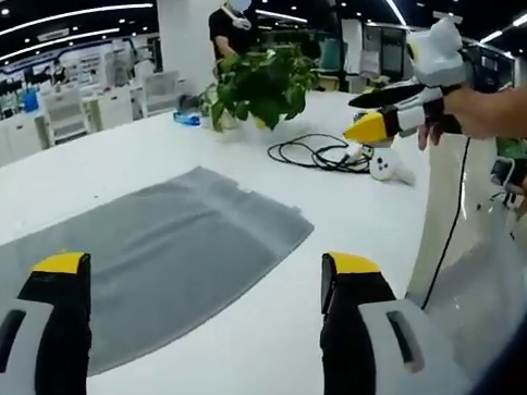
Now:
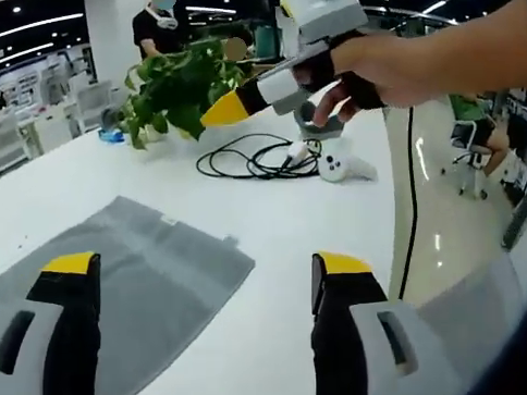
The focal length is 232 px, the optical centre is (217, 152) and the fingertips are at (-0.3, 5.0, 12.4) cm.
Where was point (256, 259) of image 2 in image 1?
[315, 225]
